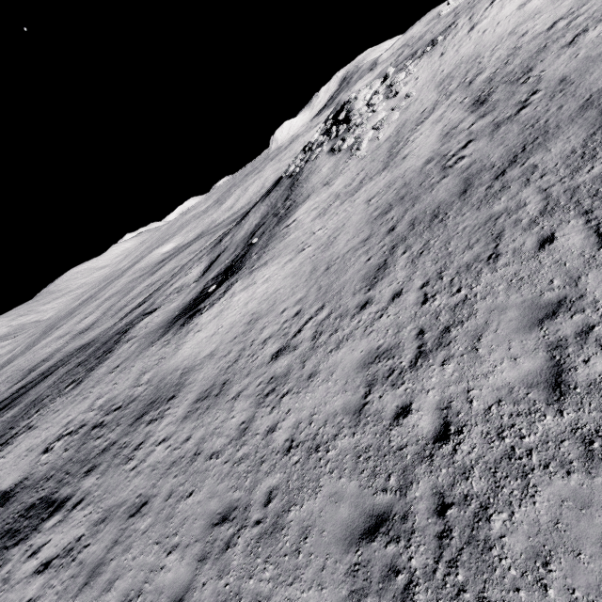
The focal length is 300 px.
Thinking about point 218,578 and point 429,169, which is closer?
point 218,578

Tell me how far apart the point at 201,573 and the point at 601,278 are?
11.1 meters

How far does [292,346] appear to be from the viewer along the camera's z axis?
11719 mm

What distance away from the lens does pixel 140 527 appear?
9.16m

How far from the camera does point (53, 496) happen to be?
1329 centimetres

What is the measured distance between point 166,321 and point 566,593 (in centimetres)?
2530

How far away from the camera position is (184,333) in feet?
62.3

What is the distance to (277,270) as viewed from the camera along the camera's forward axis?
17.4m

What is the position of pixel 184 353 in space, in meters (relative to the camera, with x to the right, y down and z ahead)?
(-6.52, 2.93, 16.91)

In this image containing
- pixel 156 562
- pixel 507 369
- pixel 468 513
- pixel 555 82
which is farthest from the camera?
pixel 555 82

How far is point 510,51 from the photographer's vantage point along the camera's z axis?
53.6ft

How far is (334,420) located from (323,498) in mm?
1833

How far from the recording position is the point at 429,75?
824 inches

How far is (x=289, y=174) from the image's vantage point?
1339 inches

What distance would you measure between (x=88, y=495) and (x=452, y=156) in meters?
21.0

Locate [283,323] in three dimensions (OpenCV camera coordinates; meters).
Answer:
(-0.77, 0.97, 13.25)

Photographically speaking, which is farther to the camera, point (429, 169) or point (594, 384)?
point (429, 169)

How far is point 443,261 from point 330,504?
764 centimetres

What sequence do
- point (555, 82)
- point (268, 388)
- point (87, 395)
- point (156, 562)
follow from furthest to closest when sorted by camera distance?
1. point (87, 395)
2. point (555, 82)
3. point (268, 388)
4. point (156, 562)

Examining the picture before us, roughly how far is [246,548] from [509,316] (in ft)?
26.6

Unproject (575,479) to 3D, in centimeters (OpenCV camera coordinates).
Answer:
(422, 274, 463)

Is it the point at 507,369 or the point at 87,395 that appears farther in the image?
the point at 87,395

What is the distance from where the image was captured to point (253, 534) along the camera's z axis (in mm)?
6988
